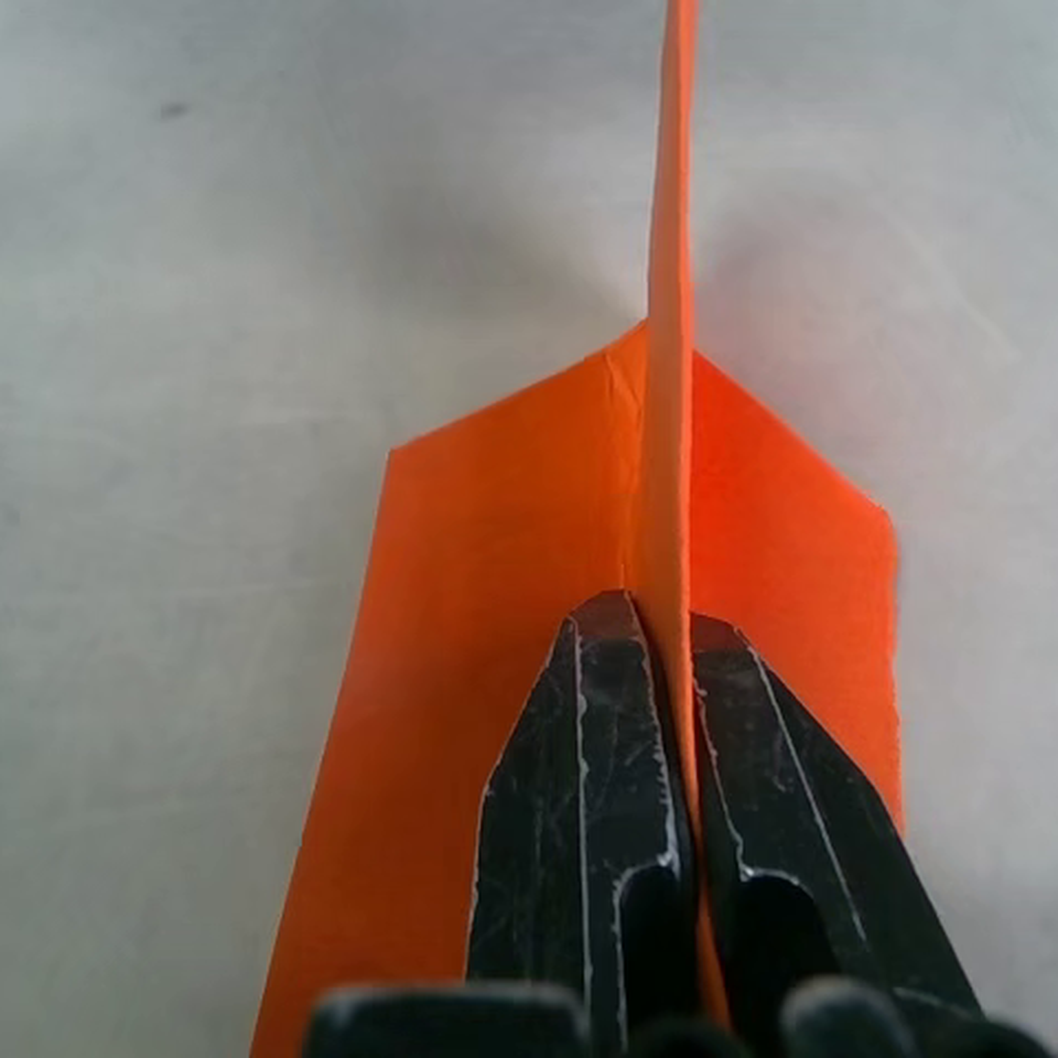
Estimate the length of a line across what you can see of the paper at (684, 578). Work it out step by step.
True span ≈ 7.1 cm
Edge pixels: (380, 506), (891, 627)
Span in the image = √((891 − 380)² + (627 − 506)²) = 525 px
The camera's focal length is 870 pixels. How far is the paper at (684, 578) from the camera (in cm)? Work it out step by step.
Depth = focal length × true span ÷ span in the image = 870 × 7.1 ÷ 525 = 11.8 cm
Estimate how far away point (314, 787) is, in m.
0.106
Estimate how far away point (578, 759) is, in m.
0.067
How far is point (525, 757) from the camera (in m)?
0.069
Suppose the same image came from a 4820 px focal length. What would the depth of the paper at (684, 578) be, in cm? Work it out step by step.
Depth = focal length × true span ÷ span in the image = 4820 × 7.1 ÷ 525 = 65.2 cm
